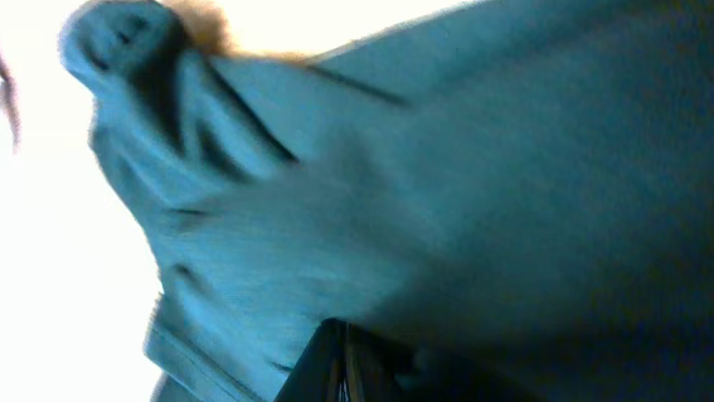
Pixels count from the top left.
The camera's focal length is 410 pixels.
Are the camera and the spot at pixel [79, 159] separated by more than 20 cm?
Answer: yes
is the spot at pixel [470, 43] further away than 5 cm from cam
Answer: yes
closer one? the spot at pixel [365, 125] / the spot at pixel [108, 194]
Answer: the spot at pixel [365, 125]
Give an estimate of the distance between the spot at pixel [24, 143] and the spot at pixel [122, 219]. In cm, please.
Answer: 18.5 cm
